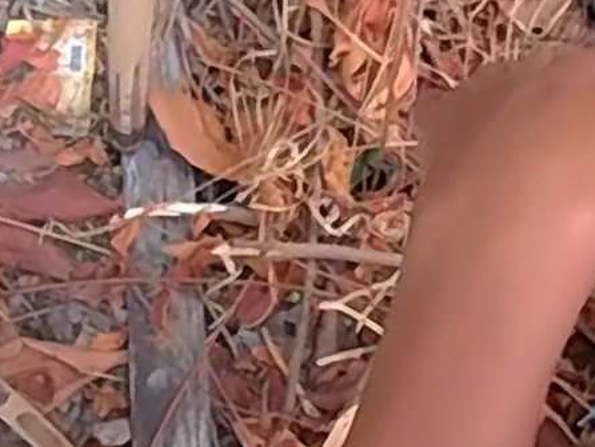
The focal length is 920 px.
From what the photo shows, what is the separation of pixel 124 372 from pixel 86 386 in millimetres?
33

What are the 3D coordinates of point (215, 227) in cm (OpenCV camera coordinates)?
(-6.9, 0.4, 75.9)

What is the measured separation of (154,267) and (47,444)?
163mm

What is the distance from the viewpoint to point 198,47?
804mm

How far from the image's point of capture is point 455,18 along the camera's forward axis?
82.6cm

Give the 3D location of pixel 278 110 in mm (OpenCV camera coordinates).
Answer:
(-17, -93, 758)

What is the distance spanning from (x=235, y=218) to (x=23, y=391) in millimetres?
222

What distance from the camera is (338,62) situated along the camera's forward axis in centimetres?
73.2

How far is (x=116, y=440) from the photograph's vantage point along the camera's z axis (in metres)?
0.703

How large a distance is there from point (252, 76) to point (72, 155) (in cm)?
16.7

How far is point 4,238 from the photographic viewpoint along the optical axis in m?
0.737

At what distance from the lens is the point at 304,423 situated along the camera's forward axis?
720mm

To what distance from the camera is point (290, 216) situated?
0.727m

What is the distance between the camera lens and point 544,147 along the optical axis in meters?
0.265

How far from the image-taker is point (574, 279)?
0.258 metres

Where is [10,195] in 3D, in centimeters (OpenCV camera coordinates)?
(-23.6, -2.3, 74.1)

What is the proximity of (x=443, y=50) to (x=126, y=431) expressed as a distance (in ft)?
1.393

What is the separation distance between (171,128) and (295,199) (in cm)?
11.5
